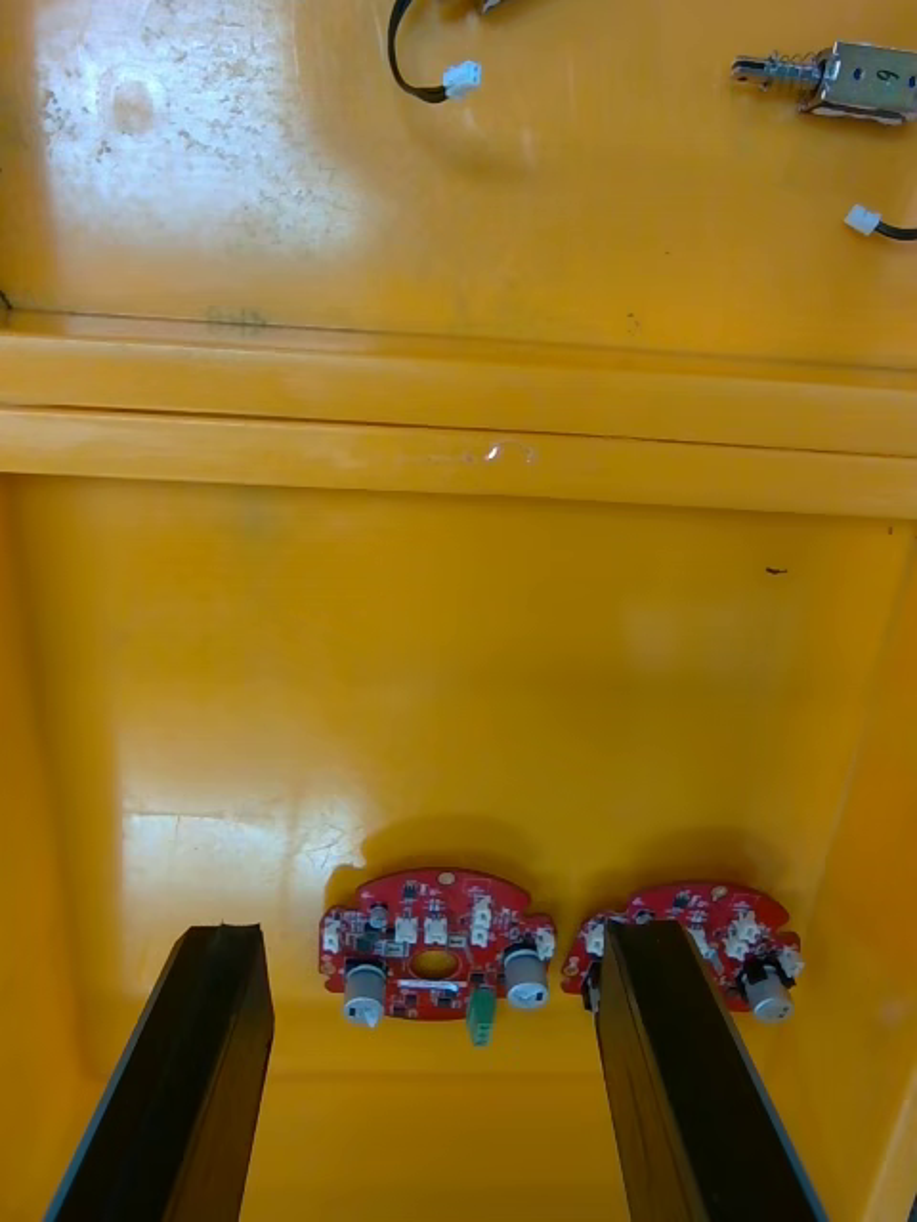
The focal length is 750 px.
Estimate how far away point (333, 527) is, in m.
0.24
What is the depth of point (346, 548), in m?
0.25
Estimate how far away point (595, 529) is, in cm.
24.8
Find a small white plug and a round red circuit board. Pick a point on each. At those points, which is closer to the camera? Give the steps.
Small white plug: pixel (457, 83), depth ≈ 20.5 cm
Round red circuit board: pixel (469, 927), depth ≈ 28.4 cm
Depths: 20.5 < 28.4
Closer to the camera: small white plug
